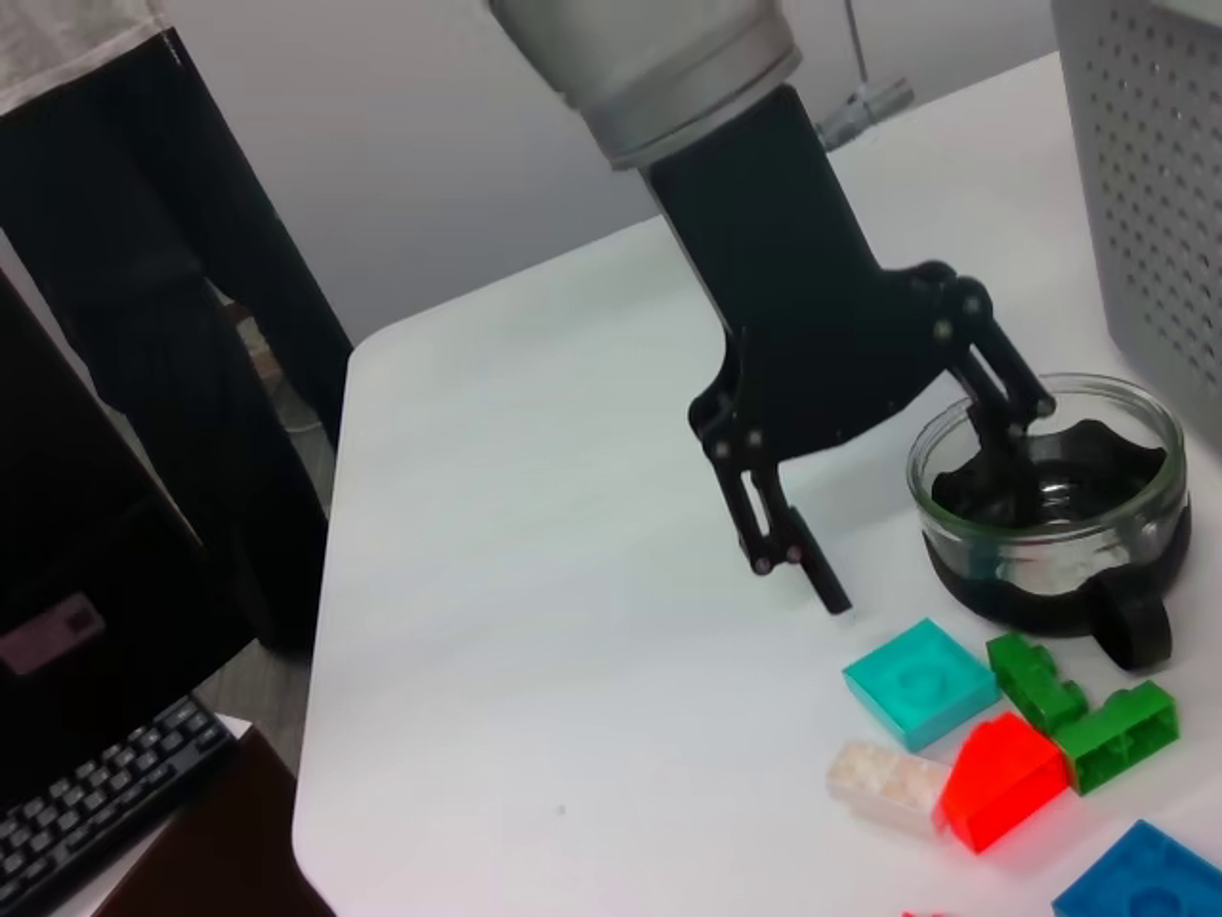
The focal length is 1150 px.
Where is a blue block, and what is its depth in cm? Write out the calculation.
Location: (919, 682)
Edge pixels: (874, 714), (970, 654)
Size in the image = sqrt((970 - 874)^2 + (714 - 654)^2) = 113 px
True size: about 3.3 cm
Distance from the camera = focal length * true size / size in the image = 1150 * 3.3 / 113 = 33.6 cm
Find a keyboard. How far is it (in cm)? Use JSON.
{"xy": [69, 830], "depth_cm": 71.3}
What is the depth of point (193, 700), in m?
0.767
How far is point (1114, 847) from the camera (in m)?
0.275
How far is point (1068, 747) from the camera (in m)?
0.296
